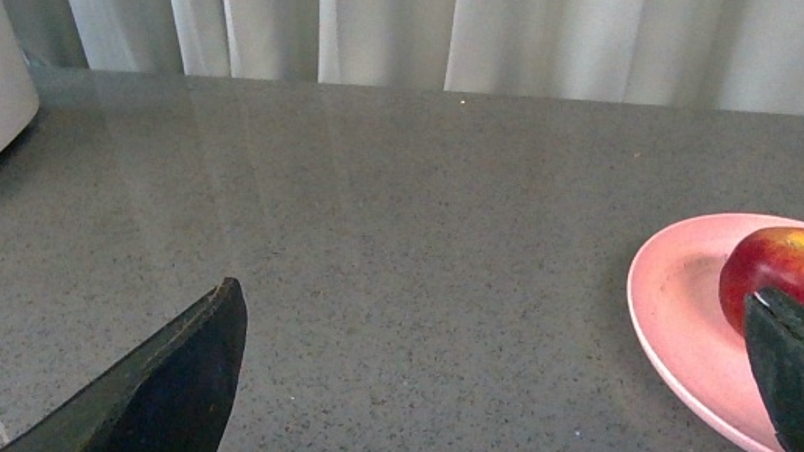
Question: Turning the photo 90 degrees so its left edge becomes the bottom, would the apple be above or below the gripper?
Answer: above

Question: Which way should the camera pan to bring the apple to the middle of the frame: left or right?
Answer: right

